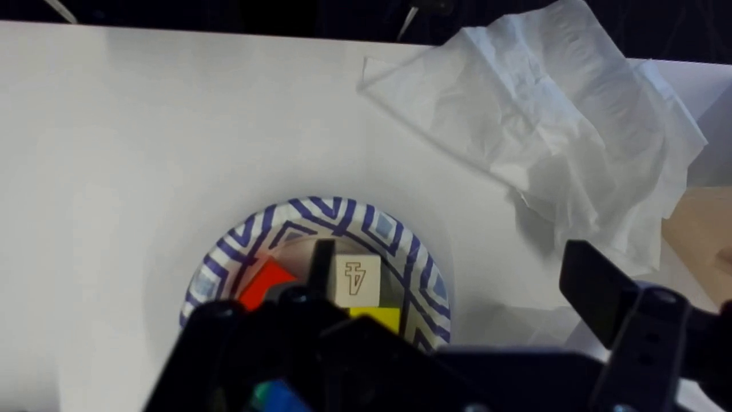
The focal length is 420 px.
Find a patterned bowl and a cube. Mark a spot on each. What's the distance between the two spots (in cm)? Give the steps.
Patterned bowl: at (316, 218), depth ≈ 25.1 cm
Cube: at (354, 279), depth ≈ 25.9 cm
Offset across the image ≈ 4.4 cm
Depth offset = 25.9 − 25.1 = 0.8 cm
Total distance = √(offset across the image² + depth offset²) = √(4.4² + 0.8²) = 4.5 cm
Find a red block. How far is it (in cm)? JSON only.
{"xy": [273, 275], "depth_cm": 26.0}
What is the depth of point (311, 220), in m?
0.252
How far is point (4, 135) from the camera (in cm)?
25.1
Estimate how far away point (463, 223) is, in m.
0.302
